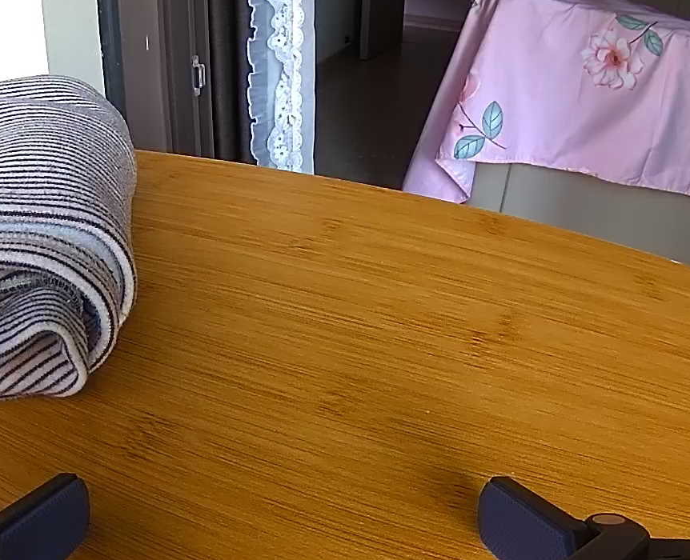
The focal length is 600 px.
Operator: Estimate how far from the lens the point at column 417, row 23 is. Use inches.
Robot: 133.2 in
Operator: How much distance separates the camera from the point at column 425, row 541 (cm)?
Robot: 14.6 cm
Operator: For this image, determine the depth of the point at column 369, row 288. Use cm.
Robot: 24.2 cm
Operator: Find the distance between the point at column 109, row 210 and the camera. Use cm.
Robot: 18.8 cm
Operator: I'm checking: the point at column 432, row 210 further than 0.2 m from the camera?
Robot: yes
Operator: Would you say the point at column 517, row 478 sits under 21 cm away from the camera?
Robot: yes
